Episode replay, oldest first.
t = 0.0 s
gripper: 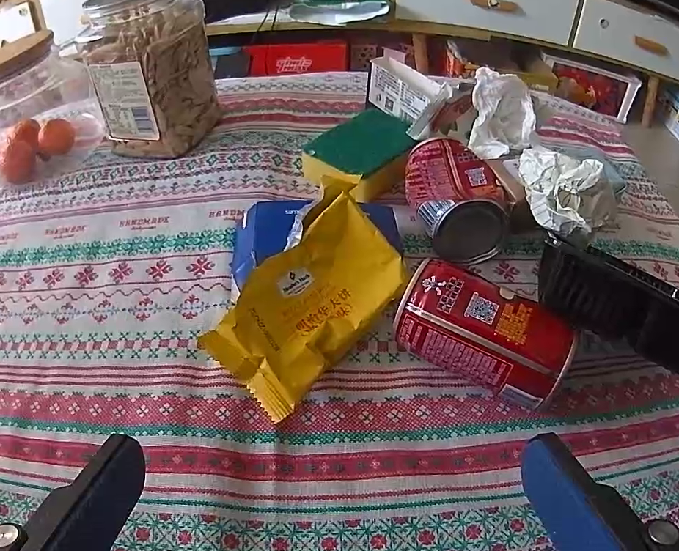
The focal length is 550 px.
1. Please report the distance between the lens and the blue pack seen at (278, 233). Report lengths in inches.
10.5 inches
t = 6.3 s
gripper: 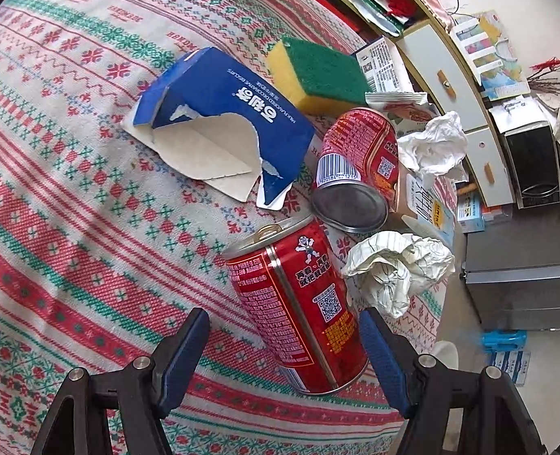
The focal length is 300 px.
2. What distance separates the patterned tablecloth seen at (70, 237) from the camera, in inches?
3.4 inches
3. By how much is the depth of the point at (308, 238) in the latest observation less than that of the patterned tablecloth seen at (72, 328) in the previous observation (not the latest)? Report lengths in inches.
6.0 inches
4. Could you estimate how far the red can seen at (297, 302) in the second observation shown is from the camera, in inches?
3.4 inches
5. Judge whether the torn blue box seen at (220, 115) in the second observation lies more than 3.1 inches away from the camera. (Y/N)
Y
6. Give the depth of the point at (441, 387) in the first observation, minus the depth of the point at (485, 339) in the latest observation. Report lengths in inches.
-49.4 inches
